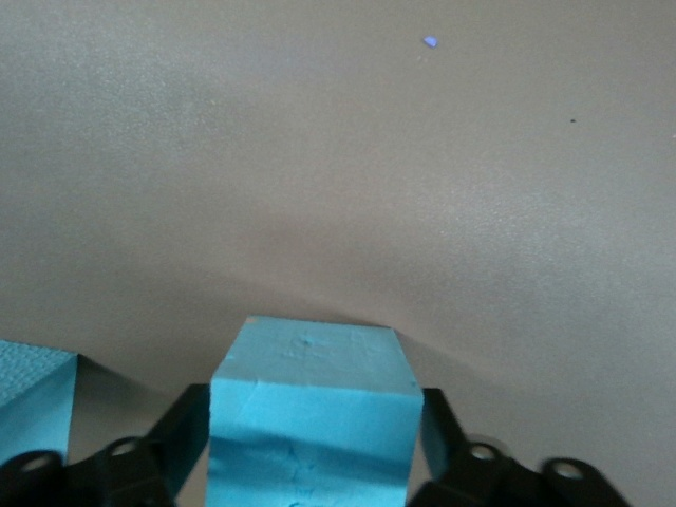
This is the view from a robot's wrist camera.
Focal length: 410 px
tool-frame move to the blue block at (318, 401) = Right by 0.2 inches, up by 1.0 inches and back by 1.7 inches
